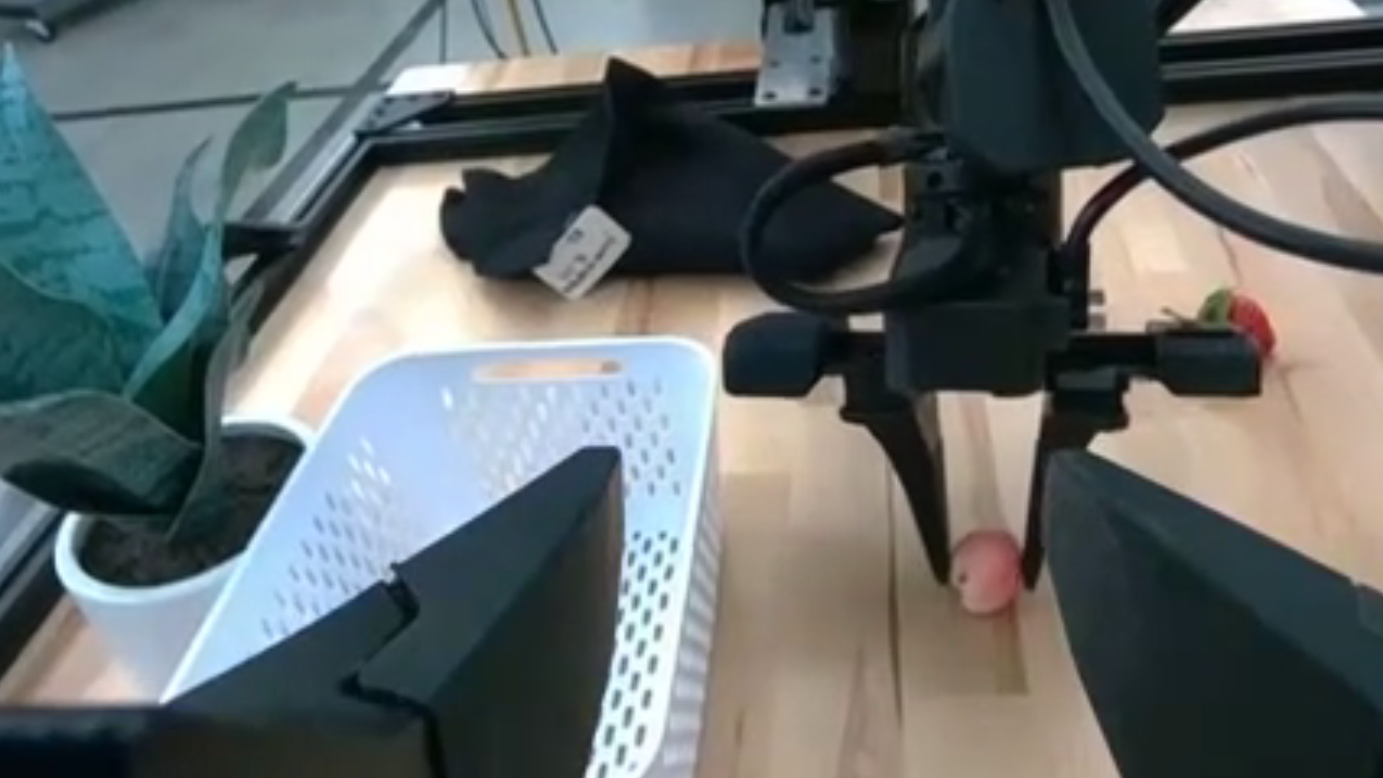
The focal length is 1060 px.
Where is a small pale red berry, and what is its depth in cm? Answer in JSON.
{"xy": [984, 568], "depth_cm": 49.9}
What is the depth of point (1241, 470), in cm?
57.7
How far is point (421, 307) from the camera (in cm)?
82.3
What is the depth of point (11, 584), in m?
0.537
